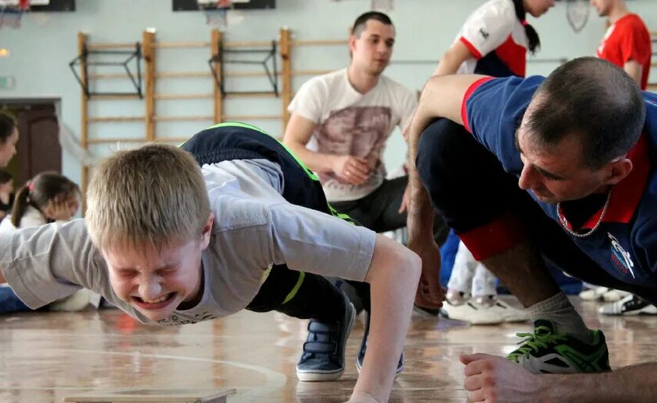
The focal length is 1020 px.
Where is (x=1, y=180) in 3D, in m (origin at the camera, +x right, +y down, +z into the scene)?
(-3.10, -0.20, 9.83)

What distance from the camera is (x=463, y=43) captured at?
4663 mm

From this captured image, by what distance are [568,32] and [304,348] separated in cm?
872

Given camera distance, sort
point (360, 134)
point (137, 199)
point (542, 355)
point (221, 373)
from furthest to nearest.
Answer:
point (360, 134), point (221, 373), point (542, 355), point (137, 199)

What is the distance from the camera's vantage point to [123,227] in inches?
70.9

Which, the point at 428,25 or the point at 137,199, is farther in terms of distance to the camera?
the point at 428,25

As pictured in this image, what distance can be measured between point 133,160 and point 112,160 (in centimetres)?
6

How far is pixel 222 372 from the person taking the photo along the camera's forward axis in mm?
2983

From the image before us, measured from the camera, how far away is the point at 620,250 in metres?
2.06

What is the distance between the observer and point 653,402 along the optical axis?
203 centimetres

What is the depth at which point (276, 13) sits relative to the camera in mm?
11380

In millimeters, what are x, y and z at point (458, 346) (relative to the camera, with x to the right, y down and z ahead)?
(450, 502, 3513)

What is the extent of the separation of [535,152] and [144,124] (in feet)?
32.9

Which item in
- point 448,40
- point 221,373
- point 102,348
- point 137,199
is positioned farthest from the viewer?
point 448,40

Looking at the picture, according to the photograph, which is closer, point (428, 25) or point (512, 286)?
point (512, 286)

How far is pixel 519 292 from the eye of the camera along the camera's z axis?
101 inches

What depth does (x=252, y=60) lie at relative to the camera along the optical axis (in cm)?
1140

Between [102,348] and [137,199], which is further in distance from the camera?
[102,348]

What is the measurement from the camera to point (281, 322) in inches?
181

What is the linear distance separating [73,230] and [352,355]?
4.67ft

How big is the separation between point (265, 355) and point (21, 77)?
9.35 metres

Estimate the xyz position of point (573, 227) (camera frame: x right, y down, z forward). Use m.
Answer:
(0.52, 0.06, 2.14)

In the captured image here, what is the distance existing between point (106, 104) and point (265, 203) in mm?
9960
